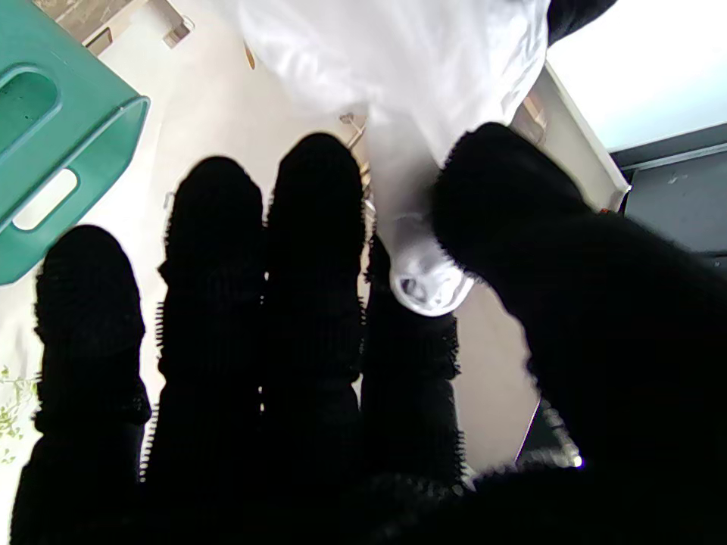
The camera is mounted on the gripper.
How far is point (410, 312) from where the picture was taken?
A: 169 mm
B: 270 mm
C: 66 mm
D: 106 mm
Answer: D
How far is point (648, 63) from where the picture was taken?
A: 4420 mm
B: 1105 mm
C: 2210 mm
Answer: C
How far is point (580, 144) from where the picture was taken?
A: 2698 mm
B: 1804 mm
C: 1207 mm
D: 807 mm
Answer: C
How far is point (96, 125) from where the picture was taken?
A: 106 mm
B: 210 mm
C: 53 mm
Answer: B
